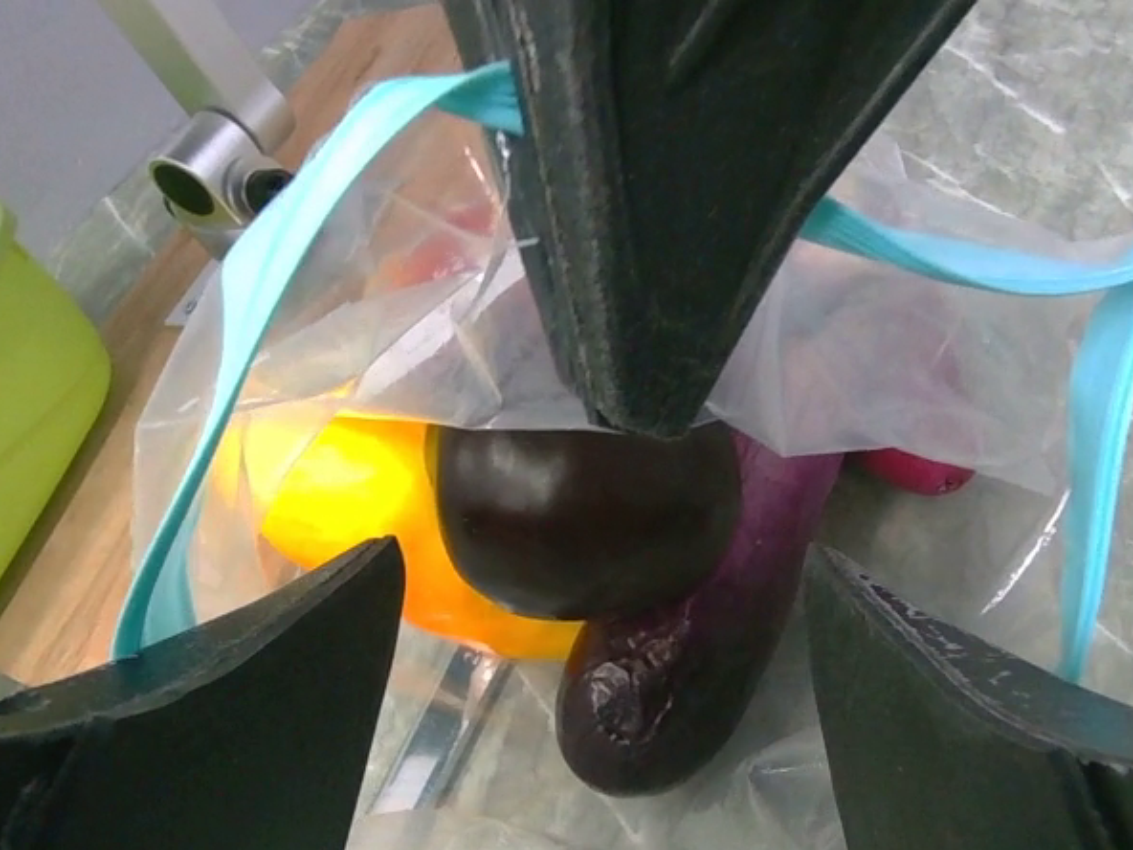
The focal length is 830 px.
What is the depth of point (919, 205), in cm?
30.6
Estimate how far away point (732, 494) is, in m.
0.18
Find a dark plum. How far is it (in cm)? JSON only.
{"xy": [582, 508], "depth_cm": 15.8}
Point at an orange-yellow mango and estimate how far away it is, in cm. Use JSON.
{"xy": [324, 498], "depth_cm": 19.2}
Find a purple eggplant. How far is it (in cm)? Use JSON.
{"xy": [688, 661], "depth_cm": 18.7}
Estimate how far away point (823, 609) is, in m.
0.13
